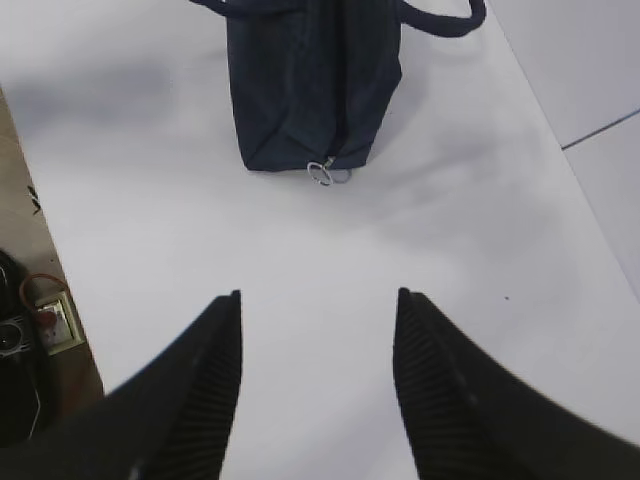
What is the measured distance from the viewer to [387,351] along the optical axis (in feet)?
1.628

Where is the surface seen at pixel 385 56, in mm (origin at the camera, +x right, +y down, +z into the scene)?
(46, -121, 361)

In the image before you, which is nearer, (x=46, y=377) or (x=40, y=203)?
(x=40, y=203)

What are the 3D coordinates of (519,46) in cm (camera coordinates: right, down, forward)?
(24.1, -21.5, 60.5)

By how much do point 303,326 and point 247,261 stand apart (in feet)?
0.274

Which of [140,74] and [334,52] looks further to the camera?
[140,74]

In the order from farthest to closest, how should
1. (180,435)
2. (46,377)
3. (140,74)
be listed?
(46,377) → (140,74) → (180,435)

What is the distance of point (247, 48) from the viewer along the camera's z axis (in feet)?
1.294

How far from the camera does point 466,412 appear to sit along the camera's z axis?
0.072 m

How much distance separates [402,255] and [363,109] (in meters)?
0.199

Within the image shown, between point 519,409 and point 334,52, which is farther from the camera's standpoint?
point 334,52

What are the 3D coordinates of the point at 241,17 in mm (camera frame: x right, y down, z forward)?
(-57, -144, 348)

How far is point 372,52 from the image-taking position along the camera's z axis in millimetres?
361

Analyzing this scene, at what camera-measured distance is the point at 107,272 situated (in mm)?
436

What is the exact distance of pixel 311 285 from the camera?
0.490 meters

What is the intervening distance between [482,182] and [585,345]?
0.220 meters

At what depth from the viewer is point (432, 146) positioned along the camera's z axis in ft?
1.893

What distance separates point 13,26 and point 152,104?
0.142 meters

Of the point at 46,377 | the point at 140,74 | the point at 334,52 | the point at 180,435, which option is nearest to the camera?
the point at 180,435

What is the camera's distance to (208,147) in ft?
1.623

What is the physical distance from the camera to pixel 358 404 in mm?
473

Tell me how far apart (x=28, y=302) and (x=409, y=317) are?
4.088 feet

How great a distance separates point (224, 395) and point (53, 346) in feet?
3.886
